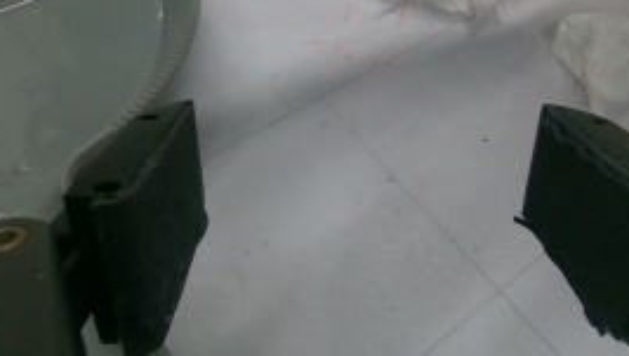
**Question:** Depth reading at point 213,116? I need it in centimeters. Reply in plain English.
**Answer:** Looking through the camera, point 213,116 is about 18.9 cm away.

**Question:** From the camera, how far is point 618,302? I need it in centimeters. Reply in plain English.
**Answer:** The camera sees point 618,302 at a depth of 8.3 cm.

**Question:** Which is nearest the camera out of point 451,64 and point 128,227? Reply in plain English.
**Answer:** Of point 451,64 and point 128,227, the lower depth value goes to point 128,227.

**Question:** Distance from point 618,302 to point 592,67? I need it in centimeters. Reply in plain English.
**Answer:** Straight-line distance, point 592,67 to point 618,302: 15.2 cm.

